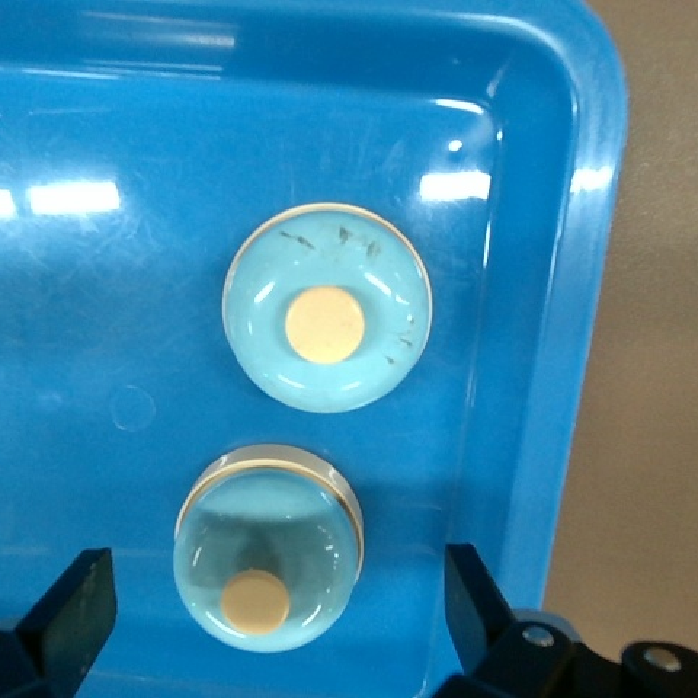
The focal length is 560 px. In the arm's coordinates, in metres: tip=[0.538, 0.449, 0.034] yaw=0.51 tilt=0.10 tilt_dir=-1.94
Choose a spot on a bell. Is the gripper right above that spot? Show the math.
Bell: pixel (269, 563)
Going straight down, the gripper lands at: (278, 556)
Gap right in the image ≈ -0.002 m
Gap up in the image ≈ -0.001 m
Image right, in the arm's axes = (cos(yaw), sin(yaw)) = (cos(0.51), sin(0.51)) = (0.873, 0.488)
Image up, in the arm's axes = (-sin(yaw), cos(yaw)) = (-0.488, 0.873)
Move = gap right * image right + gap up * image up = -0.002 * (0.873, 0.488) + (-0.001) * (-0.488, 0.873) = (-0.001, -0.002) m
Goal = tip + move = (0.538, 0.449) + (-0.001, -0.002) = (0.537, 0.447) m
Distance to move = sqrt((-0.001)^2 + (-0.002)^2) = 0.002 m
Lined up (within 0.02 m)? 0.002 < 0.02, so yes
